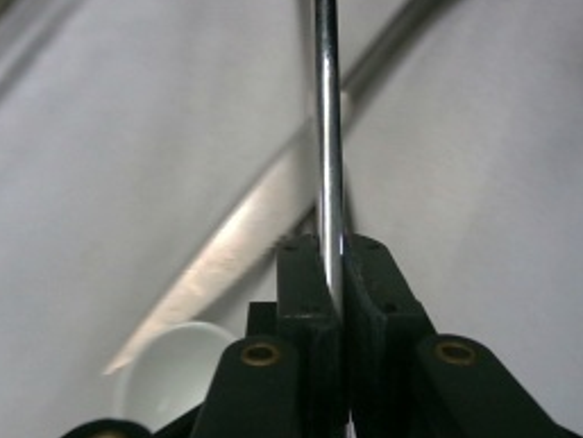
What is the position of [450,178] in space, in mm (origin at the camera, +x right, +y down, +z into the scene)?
(62, -16, 192)

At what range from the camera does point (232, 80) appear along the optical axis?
0.202 m

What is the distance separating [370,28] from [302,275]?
0.158 m

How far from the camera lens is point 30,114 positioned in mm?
191

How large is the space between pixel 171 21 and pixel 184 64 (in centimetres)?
2.3

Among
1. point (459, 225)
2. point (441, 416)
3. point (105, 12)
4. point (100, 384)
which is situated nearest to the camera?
point (441, 416)

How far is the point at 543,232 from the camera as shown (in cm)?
18.7

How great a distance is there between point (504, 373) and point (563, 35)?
0.678ft

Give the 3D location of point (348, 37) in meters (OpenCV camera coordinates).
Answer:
(0.024, -0.077, 0.213)

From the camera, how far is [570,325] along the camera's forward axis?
0.573 feet

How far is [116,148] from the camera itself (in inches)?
7.42

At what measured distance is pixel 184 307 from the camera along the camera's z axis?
169mm

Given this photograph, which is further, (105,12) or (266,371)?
(105,12)

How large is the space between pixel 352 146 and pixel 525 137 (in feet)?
0.234

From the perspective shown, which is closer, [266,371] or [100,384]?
[266,371]

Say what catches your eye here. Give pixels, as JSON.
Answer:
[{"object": "thin steel knife", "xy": [327, 105]}]

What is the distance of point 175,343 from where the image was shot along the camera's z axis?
0.161 meters

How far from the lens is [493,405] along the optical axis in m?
0.060
